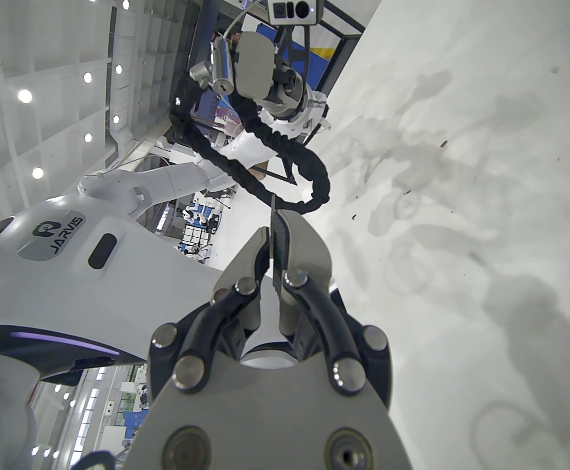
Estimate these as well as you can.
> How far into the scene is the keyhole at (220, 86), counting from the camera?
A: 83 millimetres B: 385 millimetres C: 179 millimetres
C: 179 millimetres
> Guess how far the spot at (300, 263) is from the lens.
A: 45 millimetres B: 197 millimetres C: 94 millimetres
C: 94 millimetres
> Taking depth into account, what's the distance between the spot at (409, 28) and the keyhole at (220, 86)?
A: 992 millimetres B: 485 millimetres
B: 485 millimetres
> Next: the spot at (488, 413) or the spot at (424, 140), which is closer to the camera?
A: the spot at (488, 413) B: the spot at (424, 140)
A: the spot at (488, 413)
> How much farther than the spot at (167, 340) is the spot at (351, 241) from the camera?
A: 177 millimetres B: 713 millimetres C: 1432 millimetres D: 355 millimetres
D: 355 millimetres
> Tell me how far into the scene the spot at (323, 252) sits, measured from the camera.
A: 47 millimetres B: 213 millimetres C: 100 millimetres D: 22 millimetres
C: 100 millimetres
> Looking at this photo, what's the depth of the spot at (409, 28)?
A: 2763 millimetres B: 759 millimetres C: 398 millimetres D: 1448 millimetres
C: 398 millimetres
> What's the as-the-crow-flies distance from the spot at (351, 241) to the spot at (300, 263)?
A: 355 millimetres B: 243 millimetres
A: 355 millimetres
